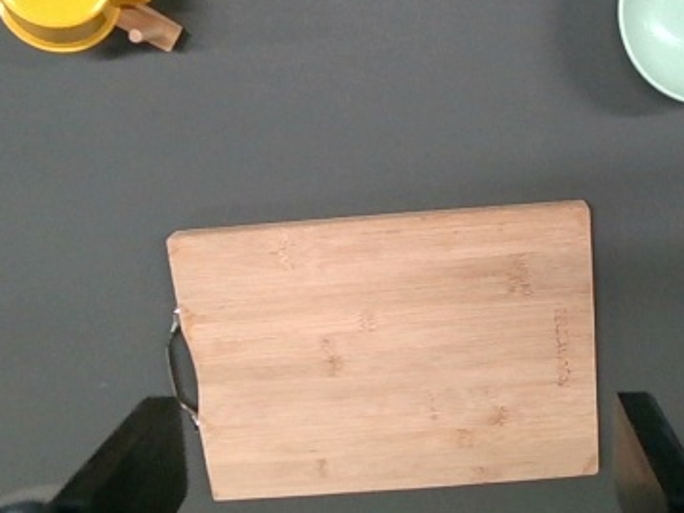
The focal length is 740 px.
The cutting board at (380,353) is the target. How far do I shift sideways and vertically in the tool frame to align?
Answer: Left 1.8in, then down 5.1in.
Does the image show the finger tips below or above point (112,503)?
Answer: Above.
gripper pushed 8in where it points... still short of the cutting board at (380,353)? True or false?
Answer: True.
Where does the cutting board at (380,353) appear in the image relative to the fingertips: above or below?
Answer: Above.
